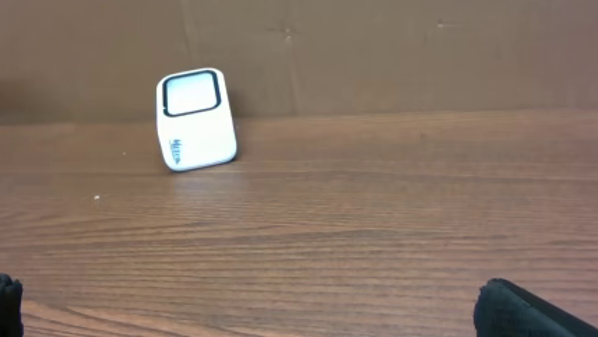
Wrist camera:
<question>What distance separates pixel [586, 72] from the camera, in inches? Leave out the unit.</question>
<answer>21.6</answer>
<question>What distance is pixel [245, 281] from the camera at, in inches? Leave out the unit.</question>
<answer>14.6</answer>
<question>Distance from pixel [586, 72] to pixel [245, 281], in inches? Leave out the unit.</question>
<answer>18.3</answer>
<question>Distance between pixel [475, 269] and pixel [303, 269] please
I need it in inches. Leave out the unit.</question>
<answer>5.1</answer>
